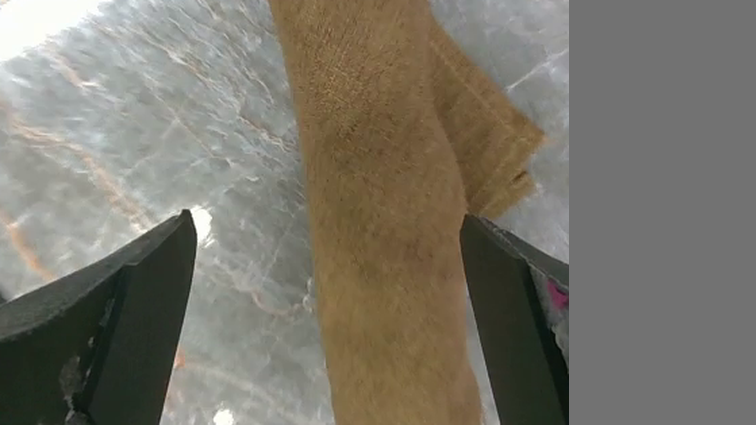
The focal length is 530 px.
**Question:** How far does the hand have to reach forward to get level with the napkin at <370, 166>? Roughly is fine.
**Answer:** 4 cm

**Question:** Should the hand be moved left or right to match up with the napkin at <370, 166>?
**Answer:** right

